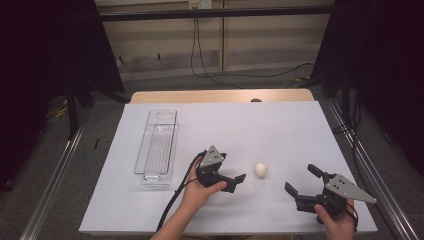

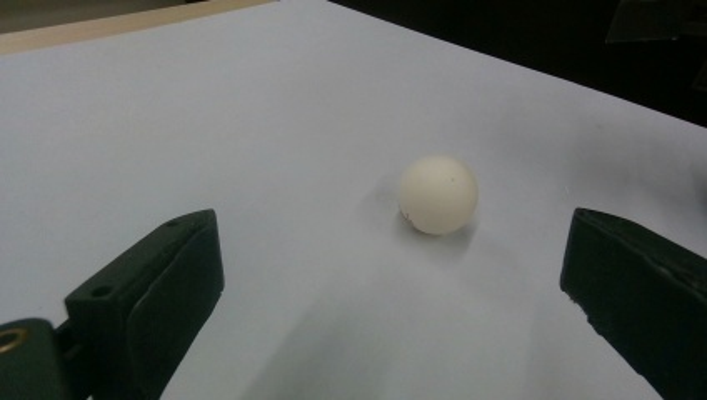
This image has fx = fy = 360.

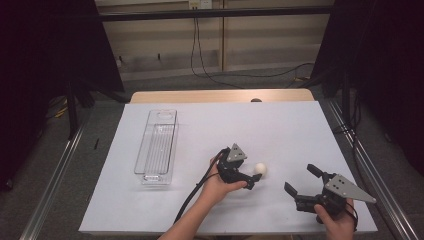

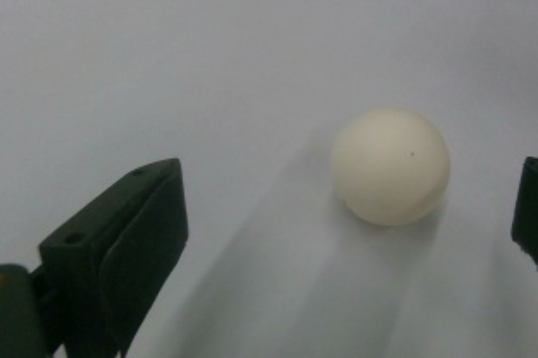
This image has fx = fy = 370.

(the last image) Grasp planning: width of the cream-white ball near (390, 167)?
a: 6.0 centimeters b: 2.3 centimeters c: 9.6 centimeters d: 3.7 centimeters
d

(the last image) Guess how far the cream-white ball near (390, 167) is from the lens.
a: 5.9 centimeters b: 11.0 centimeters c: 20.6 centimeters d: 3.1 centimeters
b

